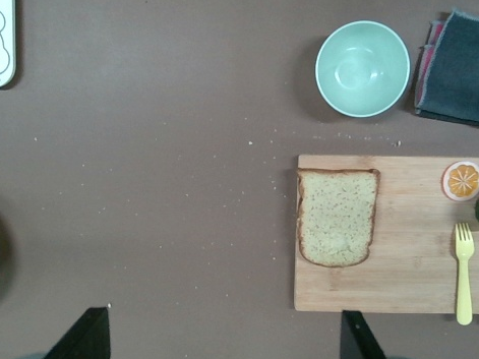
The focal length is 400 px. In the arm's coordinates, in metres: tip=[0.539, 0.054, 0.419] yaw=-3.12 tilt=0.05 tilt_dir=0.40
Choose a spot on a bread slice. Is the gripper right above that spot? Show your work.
Bread slice: pixel (337, 210)
Going straight down, the gripper lands at: (257, 178)
Error right in the image ≈ 0.112 m
Error up in the image ≈ -0.040 m
Image right, in the arm's axes = (cos(yaw), sin(yaw)) = (cos(-3.12), sin(-3.12)) = (-1.000, -0.022)
Image up, in the arm's axes = (-sin(yaw), cos(yaw)) = (0.022, -1.000)
Move = error right × image right + error up × image up = 0.112 × (-1.000, -0.022) + (-0.040) × (0.022, -1.000) = (-0.113, 0.038) m
New position = tip + move = (0.539, 0.054) + (-0.113, 0.038) = (0.426, 0.092) m
Length of the move = √((-0.113)² + 0.038²) = 0.119 m
Lined up (within 0.02 m)? 0.119 ≥ 0.02, so no
